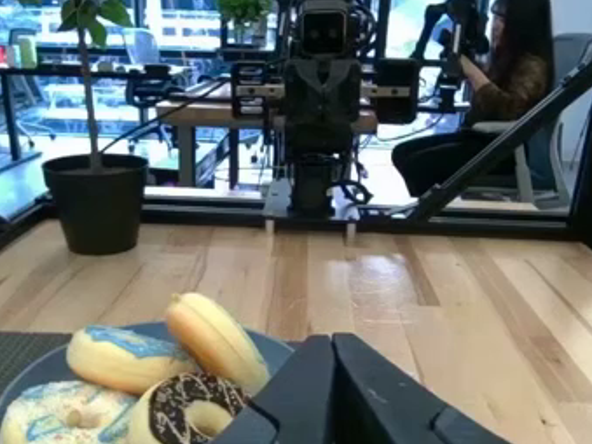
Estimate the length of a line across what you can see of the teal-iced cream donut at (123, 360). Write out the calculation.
True size ≈ 3.6 cm
Edges: (122, 390), (138, 335)
Size in pixels = sqrt((138 - 122)^2 + (390 - 335)^2) = 57 px
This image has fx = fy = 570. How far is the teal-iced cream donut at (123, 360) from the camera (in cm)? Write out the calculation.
Distance = focal length * true size / size in pixels = 570 * 3.6 / 57 = 36.0 cm
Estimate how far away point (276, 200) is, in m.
0.80
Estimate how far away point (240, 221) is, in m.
0.76
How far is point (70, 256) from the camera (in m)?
0.65
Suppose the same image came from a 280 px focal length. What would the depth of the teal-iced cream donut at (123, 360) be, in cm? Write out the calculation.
Distance = focal length * true size / size in pixels = 280 * 3.6 / 57 = 17.7 cm
